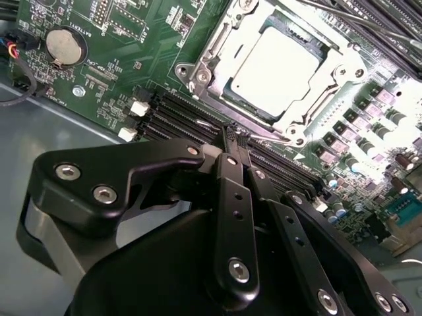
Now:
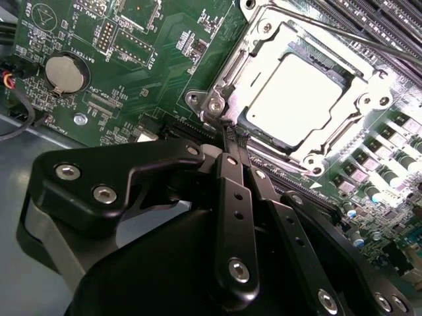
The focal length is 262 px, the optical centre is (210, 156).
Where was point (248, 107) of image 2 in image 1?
[233, 78]
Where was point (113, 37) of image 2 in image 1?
[108, 12]
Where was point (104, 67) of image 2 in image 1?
[100, 41]
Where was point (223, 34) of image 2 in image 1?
[208, 9]
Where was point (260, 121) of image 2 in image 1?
[245, 92]
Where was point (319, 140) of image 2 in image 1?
[300, 111]
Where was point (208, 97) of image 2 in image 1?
[195, 69]
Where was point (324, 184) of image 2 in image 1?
[307, 155]
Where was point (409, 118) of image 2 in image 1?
[382, 89]
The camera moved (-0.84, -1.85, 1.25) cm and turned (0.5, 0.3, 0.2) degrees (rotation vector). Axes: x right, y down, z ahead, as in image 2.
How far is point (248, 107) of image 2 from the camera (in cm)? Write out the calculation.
In image 1: (233, 78)
Lens distortion: small
With the camera's turn undone = (233, 78) rotated by (-0.5, -0.3, -0.2) degrees = (231, 80)
Disparity in y = 80 - 107 = -27 px
Pixels from centre = 80 - 156 = -76 px
Depth = (focal length * move down - pixels from centre * move ahead) / disparity = (262 * (-1.85) - (-76) * 1.25) / (-27) = (-484.7 - (-95)) / (-27) = -389.7 / (-27) = 14.4 cm
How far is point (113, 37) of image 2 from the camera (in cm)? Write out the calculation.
In image 1: (108, 12)
Lens distortion: small
With the camera's turn undone = (108, 12) rotated by (-0.5, -0.3, -0.2) degrees = (106, 15)
Disparity in y = 15 - 37 = -22 px
Pixels from centre = 15 - 156 = -141 px
Depth = (focal length * move down - pixels from centre * move ahead) / disparity = (262 * (-1.85) - (-141) * 1.25) / (-22) = (-484.7 - (-176.25)) / (-22) = -308.45 / (-22) = 14.0 cm
